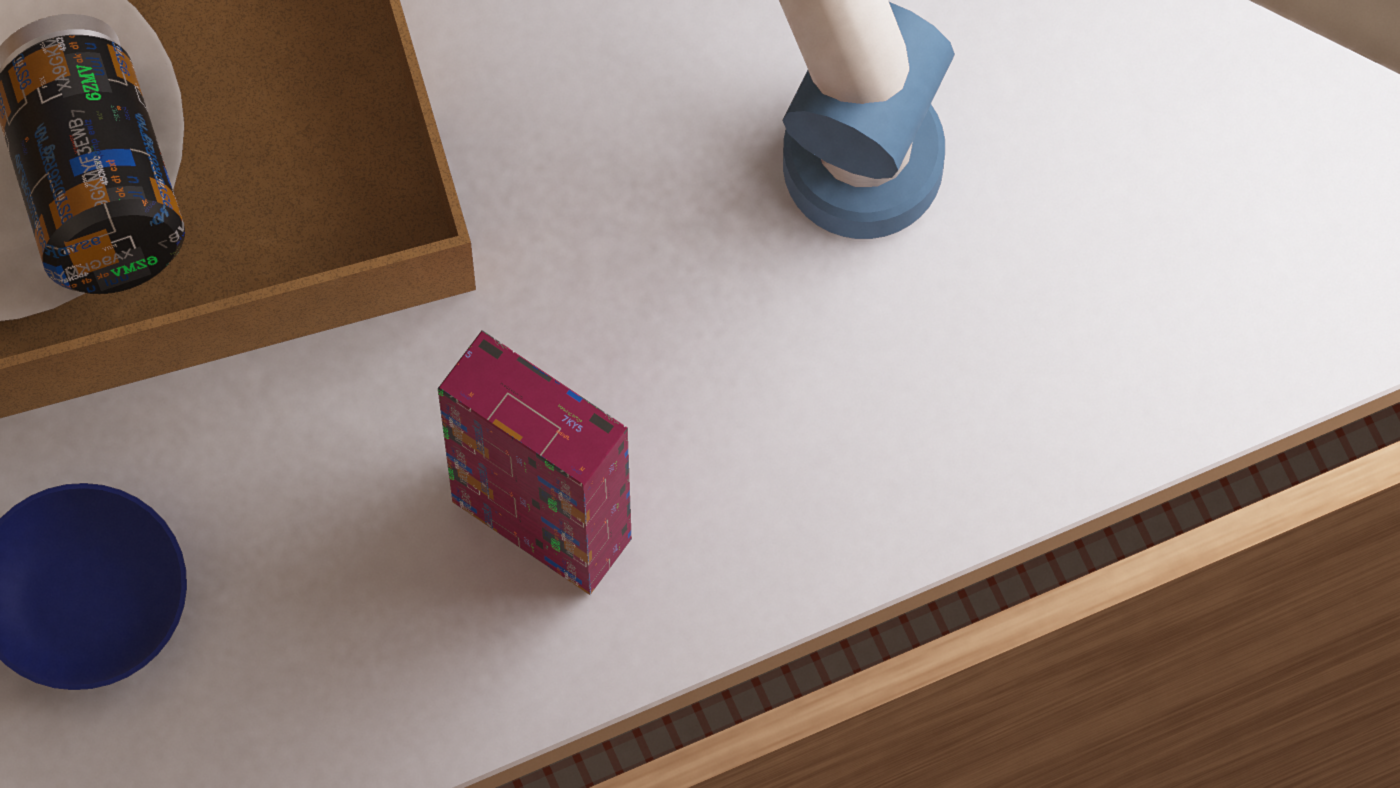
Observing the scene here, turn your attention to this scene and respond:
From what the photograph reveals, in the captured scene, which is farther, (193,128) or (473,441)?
(193,128)

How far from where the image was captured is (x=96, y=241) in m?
3.080

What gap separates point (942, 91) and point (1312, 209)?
214mm

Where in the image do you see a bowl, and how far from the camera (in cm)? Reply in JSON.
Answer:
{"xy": [86, 586], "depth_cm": 311.3}

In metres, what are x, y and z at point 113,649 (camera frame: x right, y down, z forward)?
(-0.313, 0.136, 3.100)

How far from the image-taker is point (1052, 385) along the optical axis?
3.154 meters

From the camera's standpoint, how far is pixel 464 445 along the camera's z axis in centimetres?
301.5

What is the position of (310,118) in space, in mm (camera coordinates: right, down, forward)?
(-215, -152, 3201)

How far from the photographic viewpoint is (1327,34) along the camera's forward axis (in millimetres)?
2679

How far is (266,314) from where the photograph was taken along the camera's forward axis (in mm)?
3115

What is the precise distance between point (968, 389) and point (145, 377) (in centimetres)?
44.7

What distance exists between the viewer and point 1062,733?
10.365ft

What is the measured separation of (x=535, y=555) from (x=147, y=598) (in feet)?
0.686

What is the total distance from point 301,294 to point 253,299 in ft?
0.090

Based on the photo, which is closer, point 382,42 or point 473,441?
point 473,441

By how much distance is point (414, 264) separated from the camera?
10.197 ft

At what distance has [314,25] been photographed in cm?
321.9
